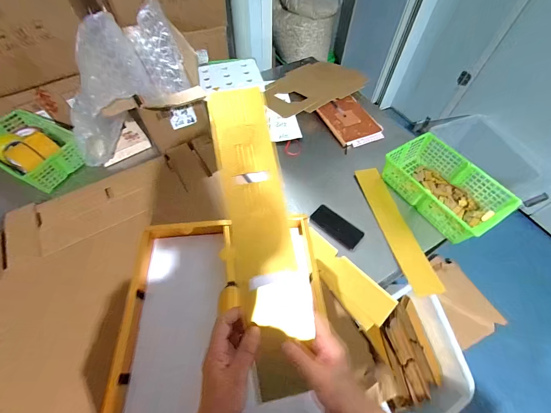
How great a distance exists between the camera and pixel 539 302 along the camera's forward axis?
4.739 ft

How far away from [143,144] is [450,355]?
1426 mm

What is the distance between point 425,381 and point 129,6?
5.977ft

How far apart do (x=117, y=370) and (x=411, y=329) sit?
105.5 centimetres

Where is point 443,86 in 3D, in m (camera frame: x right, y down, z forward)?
(1.105, -0.792, 1.687)

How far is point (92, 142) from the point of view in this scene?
0.810 meters

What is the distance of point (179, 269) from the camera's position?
60.8 cm

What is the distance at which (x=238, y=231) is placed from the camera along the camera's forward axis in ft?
1.190

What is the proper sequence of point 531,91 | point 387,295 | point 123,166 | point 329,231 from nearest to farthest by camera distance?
point 387,295 < point 329,231 < point 123,166 < point 531,91

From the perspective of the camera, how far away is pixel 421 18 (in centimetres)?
160.5

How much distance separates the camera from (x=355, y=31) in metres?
1.975

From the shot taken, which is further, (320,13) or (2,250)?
(320,13)

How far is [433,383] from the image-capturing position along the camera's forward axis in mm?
1033

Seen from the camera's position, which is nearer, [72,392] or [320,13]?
[72,392]

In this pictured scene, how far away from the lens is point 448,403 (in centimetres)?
100.1

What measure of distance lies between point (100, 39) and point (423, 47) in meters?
1.833

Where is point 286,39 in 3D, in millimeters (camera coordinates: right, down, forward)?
(84, -1324, 2036)

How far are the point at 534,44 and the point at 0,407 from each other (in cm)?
237.1

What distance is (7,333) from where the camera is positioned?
551 mm

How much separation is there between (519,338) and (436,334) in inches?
36.85

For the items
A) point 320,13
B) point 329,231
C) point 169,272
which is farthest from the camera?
point 320,13

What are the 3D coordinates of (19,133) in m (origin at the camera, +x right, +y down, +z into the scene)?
(-0.916, -0.260, 0.918)

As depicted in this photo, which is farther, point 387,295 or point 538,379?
point 538,379
